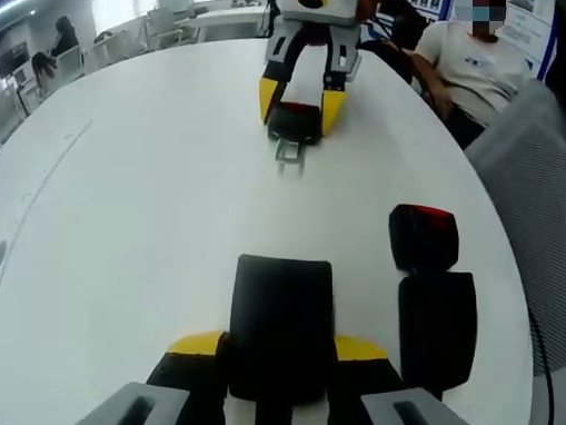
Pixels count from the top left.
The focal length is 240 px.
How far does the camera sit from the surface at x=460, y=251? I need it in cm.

16.6 cm

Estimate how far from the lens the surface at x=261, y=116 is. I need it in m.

0.241 m

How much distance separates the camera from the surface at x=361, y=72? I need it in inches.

15.9 in

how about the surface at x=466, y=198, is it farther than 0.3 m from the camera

no

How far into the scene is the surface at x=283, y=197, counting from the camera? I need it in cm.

18.7 cm

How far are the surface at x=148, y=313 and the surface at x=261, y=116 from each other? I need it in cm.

21.5 cm

